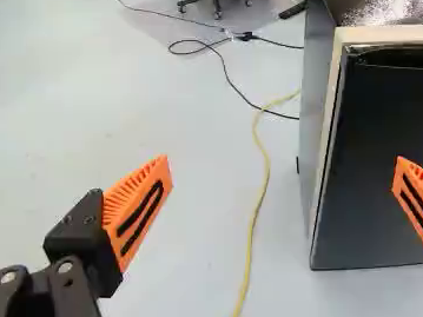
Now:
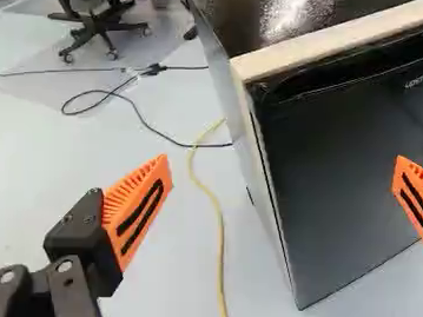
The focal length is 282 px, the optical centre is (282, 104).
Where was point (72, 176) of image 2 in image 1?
[164, 101]
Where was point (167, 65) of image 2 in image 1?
[258, 35]
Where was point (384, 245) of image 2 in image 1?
[407, 246]
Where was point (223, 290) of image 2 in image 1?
[254, 228]
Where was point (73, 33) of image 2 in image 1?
out of view
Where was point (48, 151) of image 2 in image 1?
[151, 77]
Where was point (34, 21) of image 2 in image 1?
out of view
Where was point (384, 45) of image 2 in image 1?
out of view
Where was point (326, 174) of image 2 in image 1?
[380, 145]
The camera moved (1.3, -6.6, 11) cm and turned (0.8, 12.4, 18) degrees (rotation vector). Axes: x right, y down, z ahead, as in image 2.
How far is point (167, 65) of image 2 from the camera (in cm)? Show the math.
Same point in image 1: (258, 35)
Lens distortion: small
With the camera's turn undone = (258, 35) rotated by (-0.8, -12.4, -18) degrees = (175, 57)
Shift in x = 175 - 167 = 8 px, too small to triangulate
Estimated depth ≈ 192.8 cm
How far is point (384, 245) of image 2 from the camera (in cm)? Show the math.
Same point in image 1: (407, 246)
Lens distortion: small
With the camera's turn undone = (407, 246) rotated by (-0.8, -12.4, -18) degrees = (375, 206)
Shift in y = 206 - 245 = -39 px
Pixels from centre = 206 - 104 = 102 px
Depth = (focal length × move down - pixels from centre × move ahead) / shift = (282 × (-6.6) - 102 × 11) / (-39) = (-1861.2 - 1122) / (-39) = -2983.2 / (-39) = 76.5 cm
